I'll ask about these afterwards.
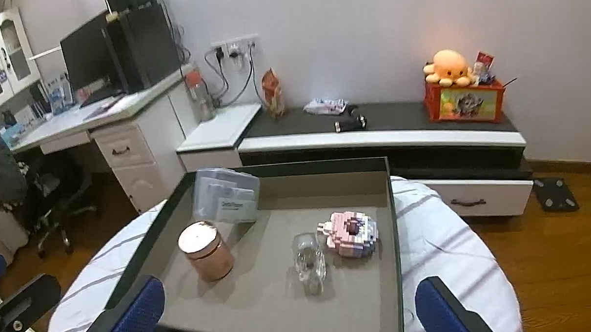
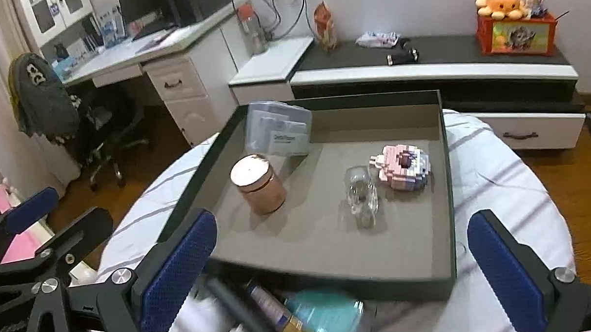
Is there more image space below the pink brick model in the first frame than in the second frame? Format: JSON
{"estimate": "no"}
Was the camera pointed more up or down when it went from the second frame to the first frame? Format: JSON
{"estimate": "up"}
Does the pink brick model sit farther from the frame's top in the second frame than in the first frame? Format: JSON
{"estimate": "no"}
